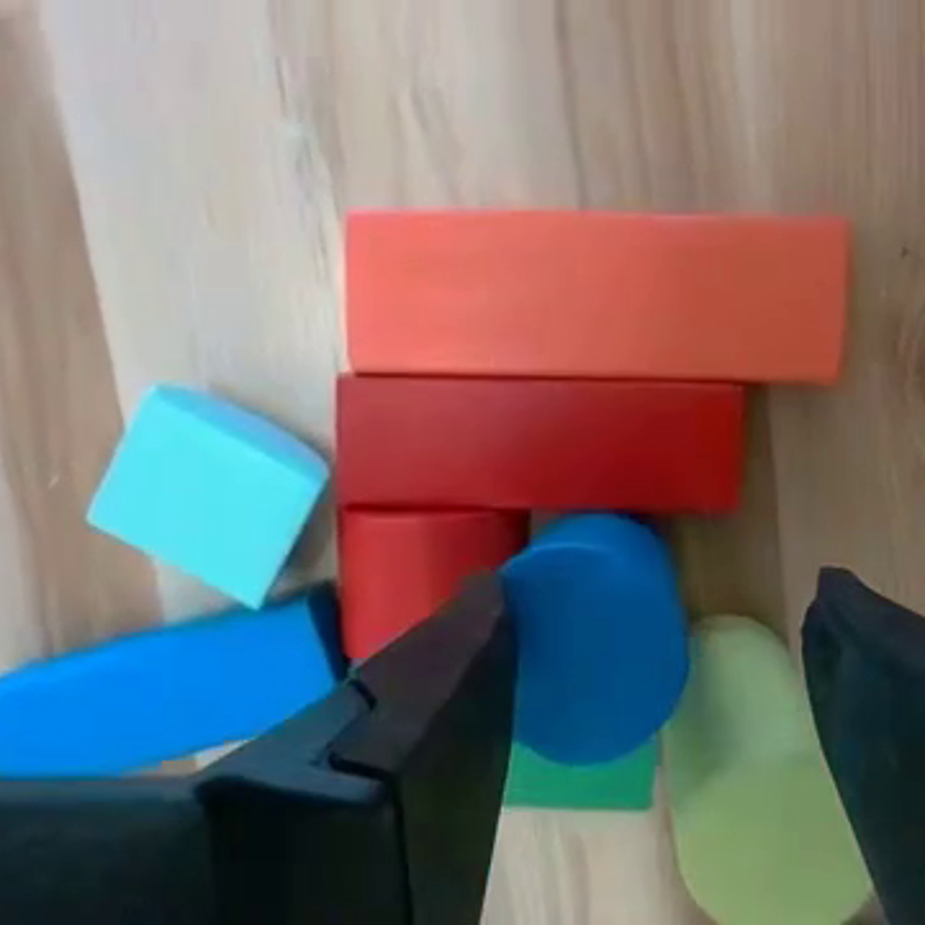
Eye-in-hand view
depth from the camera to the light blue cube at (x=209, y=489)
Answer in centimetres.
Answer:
15.3 cm
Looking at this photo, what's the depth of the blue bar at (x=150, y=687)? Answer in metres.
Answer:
0.163 m
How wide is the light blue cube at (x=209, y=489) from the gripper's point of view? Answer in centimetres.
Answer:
3.7 cm
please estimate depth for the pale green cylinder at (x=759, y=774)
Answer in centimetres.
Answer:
11.4 cm
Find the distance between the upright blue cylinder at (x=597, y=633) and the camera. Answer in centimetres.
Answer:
11.1 cm
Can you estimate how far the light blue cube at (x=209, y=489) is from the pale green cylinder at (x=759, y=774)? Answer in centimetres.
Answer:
10.8 cm
